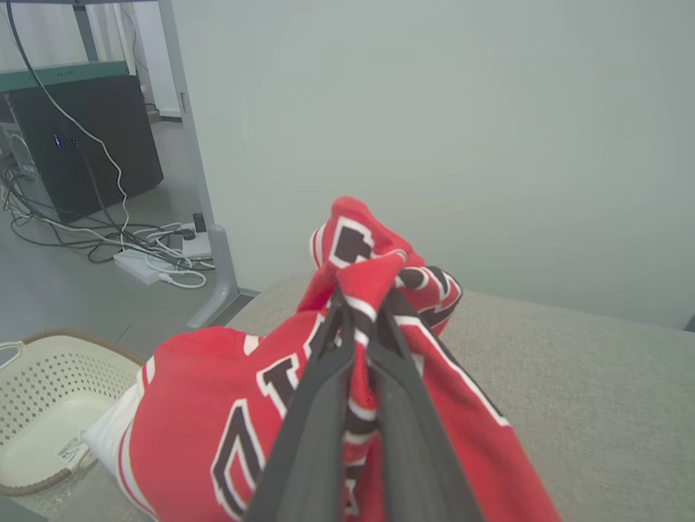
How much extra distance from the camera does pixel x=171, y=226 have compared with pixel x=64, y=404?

about 710 mm

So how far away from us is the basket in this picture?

about 653 mm

